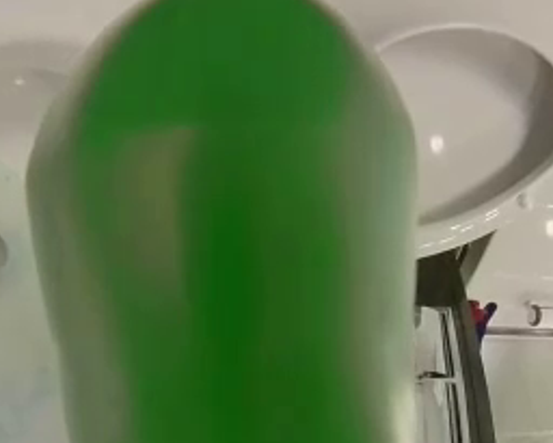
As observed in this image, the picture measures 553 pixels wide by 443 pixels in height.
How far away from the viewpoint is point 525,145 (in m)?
0.346

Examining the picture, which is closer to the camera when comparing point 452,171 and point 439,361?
point 452,171

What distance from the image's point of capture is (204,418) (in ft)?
0.143

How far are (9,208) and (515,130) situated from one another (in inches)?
21.67

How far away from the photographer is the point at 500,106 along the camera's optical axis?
0.328m

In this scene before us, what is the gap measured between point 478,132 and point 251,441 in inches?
16.22

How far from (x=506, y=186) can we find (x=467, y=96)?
11.8 centimetres

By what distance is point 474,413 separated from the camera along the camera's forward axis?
1.389 feet

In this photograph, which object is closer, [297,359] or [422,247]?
[297,359]

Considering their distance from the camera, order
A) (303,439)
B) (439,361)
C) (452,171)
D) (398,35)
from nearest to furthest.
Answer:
(303,439), (398,35), (452,171), (439,361)

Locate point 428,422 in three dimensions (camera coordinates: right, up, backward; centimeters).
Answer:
(24.0, -30.1, -41.0)

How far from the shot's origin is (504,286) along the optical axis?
0.783 m

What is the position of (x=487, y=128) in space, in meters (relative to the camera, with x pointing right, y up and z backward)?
(0.243, 0.117, -0.345)

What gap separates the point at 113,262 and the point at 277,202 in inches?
1.19

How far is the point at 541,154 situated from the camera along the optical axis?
0.336 metres

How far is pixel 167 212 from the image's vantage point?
51mm

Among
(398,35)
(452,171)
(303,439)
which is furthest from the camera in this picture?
(452,171)

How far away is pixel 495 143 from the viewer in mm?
353

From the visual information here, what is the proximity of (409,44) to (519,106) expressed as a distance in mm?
163

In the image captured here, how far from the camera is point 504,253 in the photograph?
71.5 cm

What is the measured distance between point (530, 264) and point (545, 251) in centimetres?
5.4

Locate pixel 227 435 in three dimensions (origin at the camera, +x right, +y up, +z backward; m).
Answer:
(-0.008, -0.033, -0.043)

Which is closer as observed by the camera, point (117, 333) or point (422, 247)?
point (117, 333)
